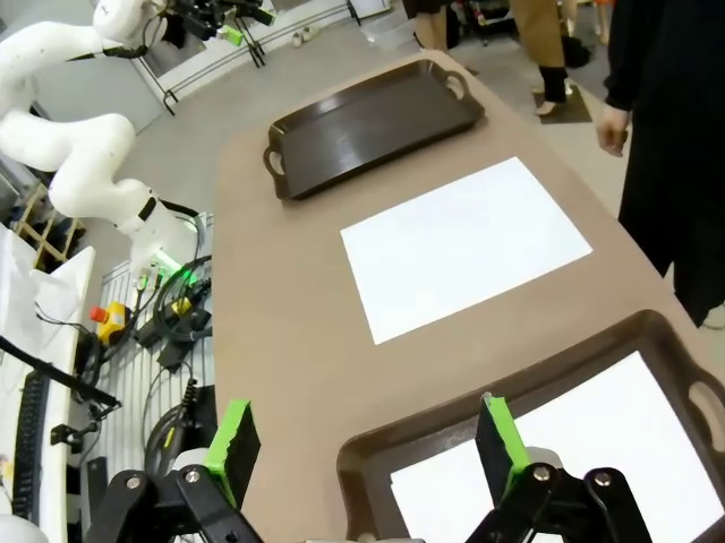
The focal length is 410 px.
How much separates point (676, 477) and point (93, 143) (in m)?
1.070

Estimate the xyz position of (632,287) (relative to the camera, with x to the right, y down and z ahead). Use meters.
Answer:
(0.327, 0.002, 0.424)

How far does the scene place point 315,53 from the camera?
10.860ft

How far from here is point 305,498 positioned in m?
0.423

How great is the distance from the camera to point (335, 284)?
1.891 ft

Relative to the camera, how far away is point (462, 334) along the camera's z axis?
1.552 feet

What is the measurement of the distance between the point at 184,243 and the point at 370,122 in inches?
20.10

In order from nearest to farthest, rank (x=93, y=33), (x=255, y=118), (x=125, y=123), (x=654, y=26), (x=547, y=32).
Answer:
(x=654, y=26) → (x=93, y=33) → (x=125, y=123) → (x=547, y=32) → (x=255, y=118)

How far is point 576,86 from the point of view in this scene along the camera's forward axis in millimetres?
1980

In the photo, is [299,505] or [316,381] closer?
[299,505]

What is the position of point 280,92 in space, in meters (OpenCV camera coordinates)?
(-0.683, -1.589, 3.051)

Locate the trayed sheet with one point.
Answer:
[565,464]

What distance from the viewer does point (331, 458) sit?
440 mm

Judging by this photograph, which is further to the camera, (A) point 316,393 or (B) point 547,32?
(B) point 547,32

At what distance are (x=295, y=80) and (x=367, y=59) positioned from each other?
0.641m

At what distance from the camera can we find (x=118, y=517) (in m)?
0.070

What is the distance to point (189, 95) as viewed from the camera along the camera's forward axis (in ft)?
12.863

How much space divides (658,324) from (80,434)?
105.2 cm
